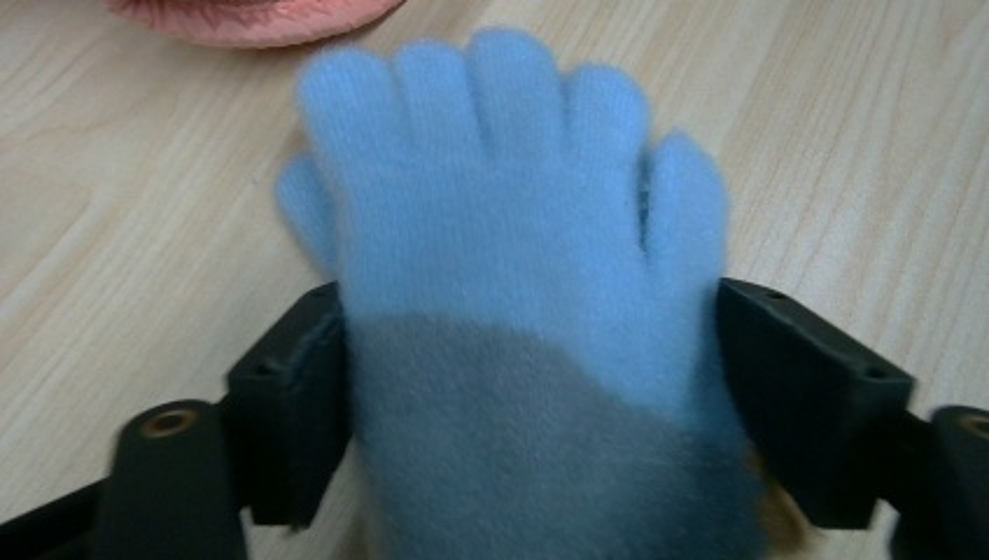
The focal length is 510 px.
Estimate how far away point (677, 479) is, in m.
0.076
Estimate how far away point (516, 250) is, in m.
0.084
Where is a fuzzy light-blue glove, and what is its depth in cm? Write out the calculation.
Location: (514, 269)
Edges: (349, 329), (717, 282)
Span in the image = sqrt((717 - 349)^2 + (329 - 282)^2) = 371 px
Physical span: about 6.5 cm
Depth = focal length * physical span / span in the image = 510 * 6.5 / 371 = 8.9 cm
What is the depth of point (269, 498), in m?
0.065
